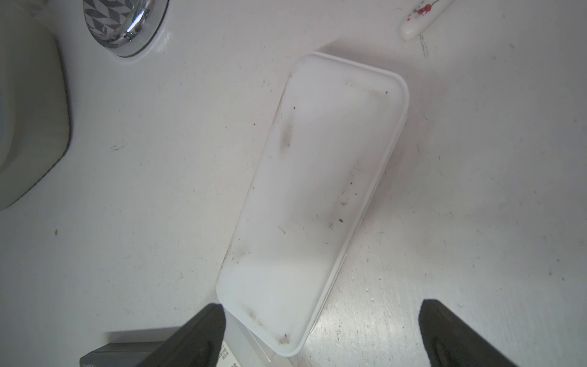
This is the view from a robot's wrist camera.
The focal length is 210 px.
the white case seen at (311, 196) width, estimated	8.8 centimetres
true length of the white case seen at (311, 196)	20.4 centimetres
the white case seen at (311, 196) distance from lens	14.9 centimetres
